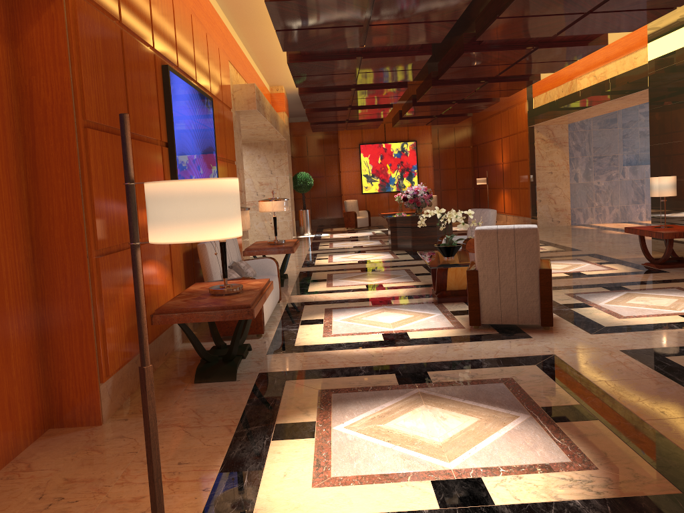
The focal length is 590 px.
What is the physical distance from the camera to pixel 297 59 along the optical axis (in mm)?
8800

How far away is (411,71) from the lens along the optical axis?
33.0 feet

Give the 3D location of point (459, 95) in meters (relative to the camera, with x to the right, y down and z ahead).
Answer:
(2.62, -3.06, 13.23)

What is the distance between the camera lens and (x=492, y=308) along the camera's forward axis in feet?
17.7

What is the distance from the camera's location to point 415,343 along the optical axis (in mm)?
5134

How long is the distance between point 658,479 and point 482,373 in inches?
65.1

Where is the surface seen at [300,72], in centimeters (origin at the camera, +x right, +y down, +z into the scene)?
(-67, -259, 955)

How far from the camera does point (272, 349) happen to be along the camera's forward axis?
524cm

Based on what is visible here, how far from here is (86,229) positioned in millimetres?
3620

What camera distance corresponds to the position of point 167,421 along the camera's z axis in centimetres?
369

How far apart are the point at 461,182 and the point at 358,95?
446 inches

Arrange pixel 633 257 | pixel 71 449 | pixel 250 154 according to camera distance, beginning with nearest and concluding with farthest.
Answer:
pixel 71 449, pixel 633 257, pixel 250 154

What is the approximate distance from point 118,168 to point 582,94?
36.0 feet

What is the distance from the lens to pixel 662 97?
9.53 metres

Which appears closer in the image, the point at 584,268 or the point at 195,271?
the point at 195,271

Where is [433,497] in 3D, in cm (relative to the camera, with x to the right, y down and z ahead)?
(40, 117, 261)

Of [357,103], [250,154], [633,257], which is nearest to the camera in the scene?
[633,257]

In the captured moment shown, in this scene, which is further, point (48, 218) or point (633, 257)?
point (633, 257)

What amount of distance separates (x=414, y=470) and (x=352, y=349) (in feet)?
7.35

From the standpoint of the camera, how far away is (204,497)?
272 centimetres

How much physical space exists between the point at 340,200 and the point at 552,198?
8.90 m

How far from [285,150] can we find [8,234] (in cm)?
1264

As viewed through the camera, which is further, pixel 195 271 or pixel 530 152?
pixel 530 152
